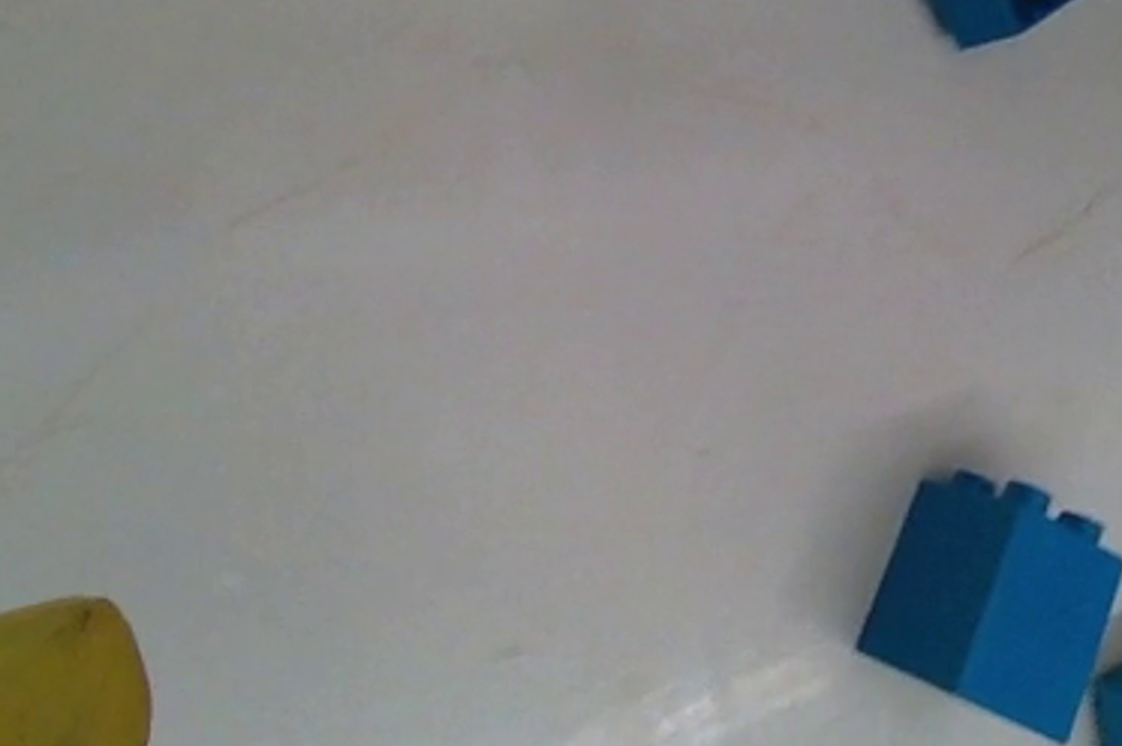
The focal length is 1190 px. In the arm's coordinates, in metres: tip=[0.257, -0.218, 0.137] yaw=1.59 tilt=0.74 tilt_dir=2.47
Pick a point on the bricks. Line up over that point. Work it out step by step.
Bricks: at (991, 603)
Spot straight below the gripper: (367, 489)
Error right in the image ≈ 0.109 m
Error up in the image ≈ -0.025 m
Image right, in the arm's axes = (cos(yaw), sin(yaw)) = (cos(1.59), sin(1.59)) = (-0.019, 1.000)
Image up, in the arm's axes = (-sin(yaw), cos(yaw)) = (-1.000, -0.019)
Move = error right × image right + error up × image up = 0.109 × (-0.019, 1.000) + (-0.025) × (-1.000, -0.019) = (0.023, 0.109) m
Goal = tip + move = (0.257, -0.218) + (0.023, 0.109) = (0.280, -0.109) m
Length of the move = √(0.023² + 0.109²) = 0.111 m
Lined up already (within 0.02 m)? 0.111 ≥ 0.02, so no
